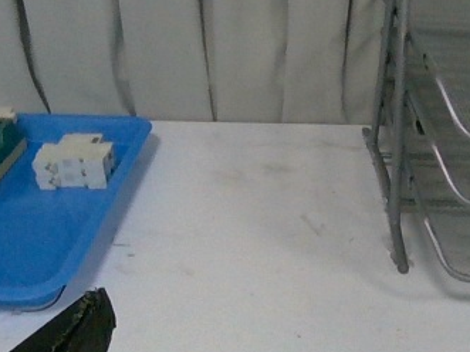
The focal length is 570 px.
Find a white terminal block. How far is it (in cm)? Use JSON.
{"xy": [78, 161], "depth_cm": 59.5}
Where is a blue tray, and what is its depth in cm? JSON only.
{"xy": [53, 229], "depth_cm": 54.9}
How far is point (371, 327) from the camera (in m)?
0.443
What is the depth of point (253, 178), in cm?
63.5
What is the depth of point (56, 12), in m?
0.657
